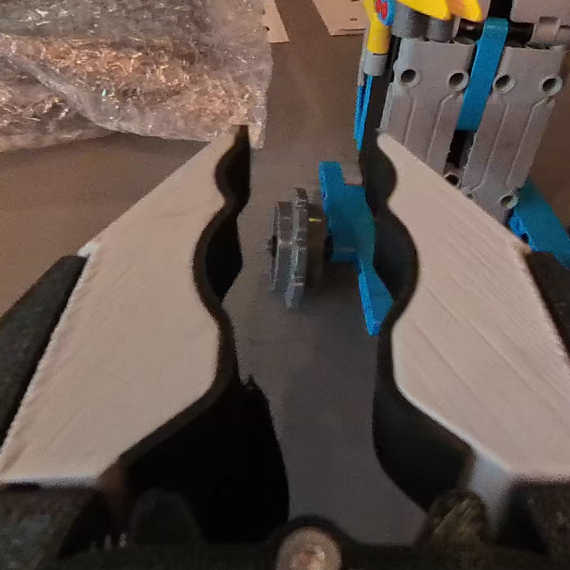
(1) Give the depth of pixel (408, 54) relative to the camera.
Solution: About 16.7 cm
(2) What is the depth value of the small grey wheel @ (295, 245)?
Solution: About 17.8 cm
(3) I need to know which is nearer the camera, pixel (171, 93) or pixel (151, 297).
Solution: Pixel (151, 297)
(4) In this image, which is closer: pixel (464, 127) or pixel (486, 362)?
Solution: Pixel (486, 362)
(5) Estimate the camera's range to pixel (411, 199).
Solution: About 10.4 cm
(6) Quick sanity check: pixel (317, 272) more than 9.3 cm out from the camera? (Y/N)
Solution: Y
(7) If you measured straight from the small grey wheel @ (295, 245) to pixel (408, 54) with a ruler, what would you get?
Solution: About 6.8 cm
